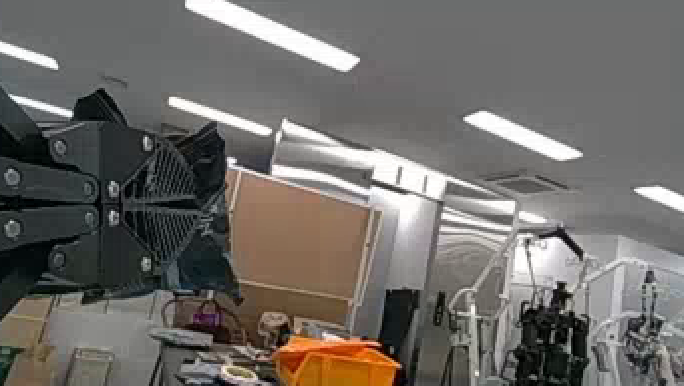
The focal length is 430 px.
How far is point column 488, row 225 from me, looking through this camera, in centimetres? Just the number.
555.4
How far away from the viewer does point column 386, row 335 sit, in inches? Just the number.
206.0
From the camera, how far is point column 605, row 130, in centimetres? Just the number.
366.3
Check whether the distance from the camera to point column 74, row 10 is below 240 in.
Yep
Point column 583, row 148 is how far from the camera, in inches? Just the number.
159.4
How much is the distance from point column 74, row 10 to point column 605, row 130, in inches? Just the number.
176.4
